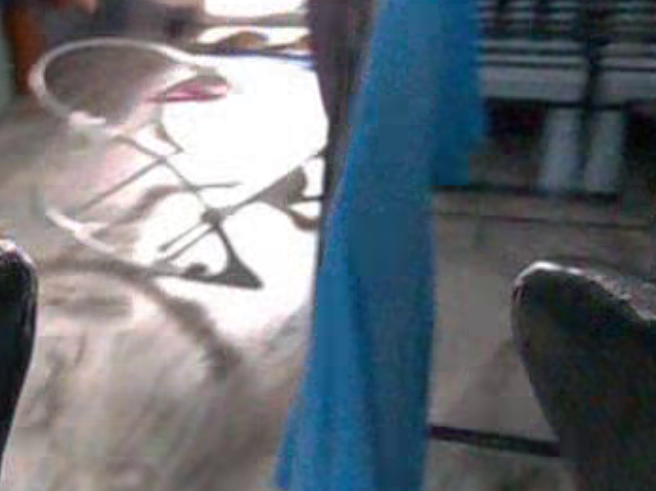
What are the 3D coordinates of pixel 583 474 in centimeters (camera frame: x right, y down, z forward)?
(2.9, 2.6, 9.1)

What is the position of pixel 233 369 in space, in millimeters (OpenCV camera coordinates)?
(-157, 205, 1267)

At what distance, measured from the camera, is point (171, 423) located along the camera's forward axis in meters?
1.160

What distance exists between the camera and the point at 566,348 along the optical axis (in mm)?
94

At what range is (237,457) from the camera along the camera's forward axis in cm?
110.6

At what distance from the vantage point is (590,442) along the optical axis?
89 millimetres

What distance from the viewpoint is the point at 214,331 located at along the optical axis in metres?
1.355

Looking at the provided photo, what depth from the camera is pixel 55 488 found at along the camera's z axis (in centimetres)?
104.6

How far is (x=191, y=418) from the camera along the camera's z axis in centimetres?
117.2

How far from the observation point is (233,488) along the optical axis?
3.475 feet

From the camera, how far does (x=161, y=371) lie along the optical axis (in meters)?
1.261
